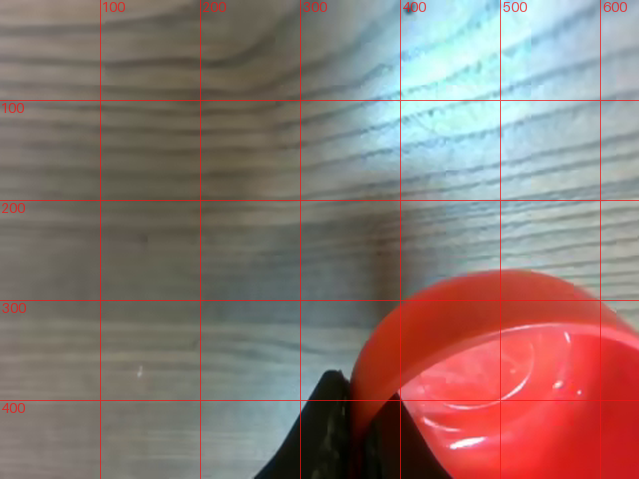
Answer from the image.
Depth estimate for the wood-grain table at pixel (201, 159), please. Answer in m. About 0.158m from the camera.
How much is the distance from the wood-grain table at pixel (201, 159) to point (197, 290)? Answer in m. 0.052m
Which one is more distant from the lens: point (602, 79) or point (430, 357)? The farther one is point (602, 79).
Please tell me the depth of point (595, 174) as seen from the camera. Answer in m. I'd say 0.150m.
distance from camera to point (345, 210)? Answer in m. That's 0.161m.
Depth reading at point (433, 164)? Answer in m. Roughly 0.153m from the viewpoint.
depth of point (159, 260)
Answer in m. Estimated at 0.171m.
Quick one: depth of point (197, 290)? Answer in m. Approximately 0.175m.
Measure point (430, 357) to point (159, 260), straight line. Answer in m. I'd say 0.127m.
